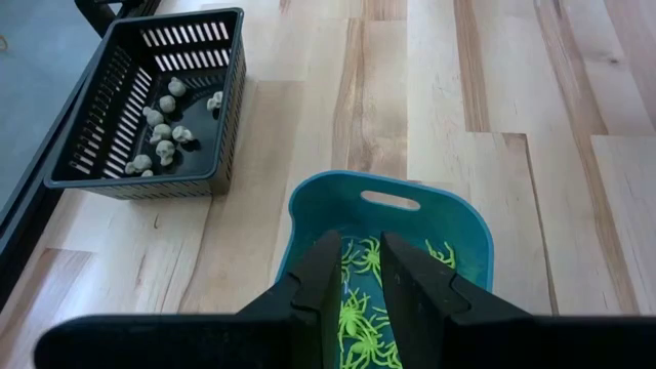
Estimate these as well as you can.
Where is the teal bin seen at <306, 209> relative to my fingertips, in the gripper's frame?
left by 2.4 cm, down by 2.1 cm, forward by 7.8 cm
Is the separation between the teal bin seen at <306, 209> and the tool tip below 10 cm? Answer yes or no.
yes
